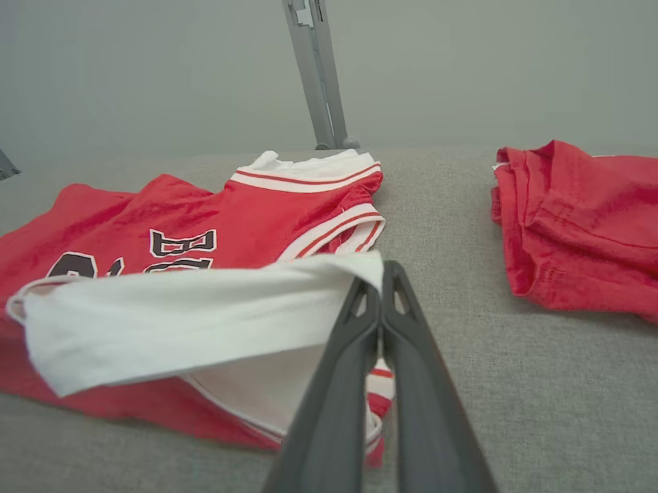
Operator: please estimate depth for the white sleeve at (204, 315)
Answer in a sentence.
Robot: The white sleeve at (204, 315) sits about 0.123 metres away.
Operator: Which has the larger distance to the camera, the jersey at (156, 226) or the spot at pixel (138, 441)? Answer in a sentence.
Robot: That would be the jersey at (156, 226).
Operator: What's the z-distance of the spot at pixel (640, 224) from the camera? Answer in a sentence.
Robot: It's 0.182 metres away.
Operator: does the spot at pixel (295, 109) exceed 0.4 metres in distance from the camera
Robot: Yes.
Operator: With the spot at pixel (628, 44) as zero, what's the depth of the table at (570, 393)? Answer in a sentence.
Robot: My estimate is -0.343 metres.
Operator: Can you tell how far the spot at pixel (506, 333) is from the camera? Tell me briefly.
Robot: 0.188 metres or so.
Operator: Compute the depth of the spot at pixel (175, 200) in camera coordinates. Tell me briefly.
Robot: Looks like 0.325 metres.
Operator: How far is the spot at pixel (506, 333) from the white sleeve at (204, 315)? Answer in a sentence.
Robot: The distance is about 0.163 metres.
